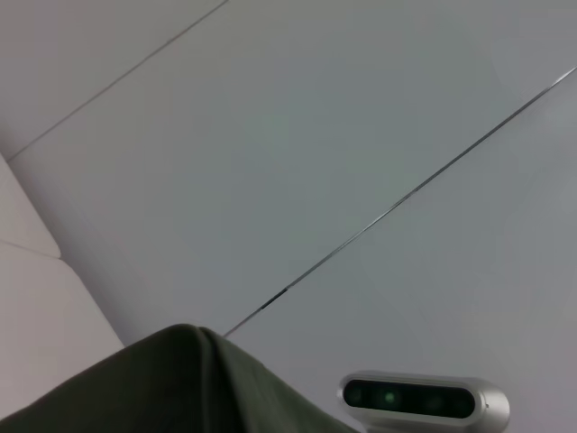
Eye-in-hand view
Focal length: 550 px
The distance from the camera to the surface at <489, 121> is 76 cm.
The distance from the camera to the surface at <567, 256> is 71 cm.
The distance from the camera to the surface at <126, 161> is 79 cm.
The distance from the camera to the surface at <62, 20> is 84 cm.
